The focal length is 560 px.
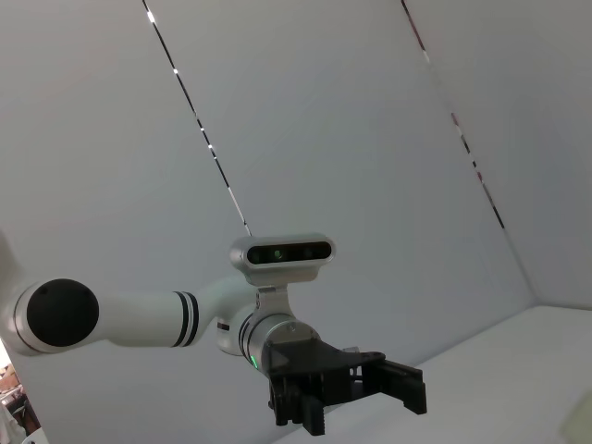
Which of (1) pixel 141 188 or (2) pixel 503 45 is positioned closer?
(2) pixel 503 45

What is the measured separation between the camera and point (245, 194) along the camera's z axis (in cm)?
92.2

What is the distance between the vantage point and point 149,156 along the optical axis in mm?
898

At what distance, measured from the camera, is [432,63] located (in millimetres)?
966

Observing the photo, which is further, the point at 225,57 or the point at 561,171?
the point at 225,57

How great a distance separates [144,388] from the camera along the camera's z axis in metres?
0.89

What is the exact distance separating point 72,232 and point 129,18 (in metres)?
0.35

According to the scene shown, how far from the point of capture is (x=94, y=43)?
88.9 centimetres

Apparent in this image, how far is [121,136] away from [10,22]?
0.24 meters

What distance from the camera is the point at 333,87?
3.089 ft

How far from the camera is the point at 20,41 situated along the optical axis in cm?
87.4

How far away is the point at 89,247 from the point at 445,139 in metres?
0.61

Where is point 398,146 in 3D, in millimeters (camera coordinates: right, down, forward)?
(164, -131, 956)

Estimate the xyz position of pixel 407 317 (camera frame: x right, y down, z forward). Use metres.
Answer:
(0.178, 0.160, 0.951)

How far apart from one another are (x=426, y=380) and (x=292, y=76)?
0.53 meters

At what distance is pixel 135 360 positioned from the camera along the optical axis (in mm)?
892

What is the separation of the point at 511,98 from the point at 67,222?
27.26 inches

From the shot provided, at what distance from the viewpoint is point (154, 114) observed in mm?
900

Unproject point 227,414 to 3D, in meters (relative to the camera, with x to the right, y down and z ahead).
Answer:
(-0.121, 0.309, 0.909)

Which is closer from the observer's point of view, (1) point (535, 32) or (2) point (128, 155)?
(1) point (535, 32)

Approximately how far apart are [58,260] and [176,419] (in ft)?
1.02
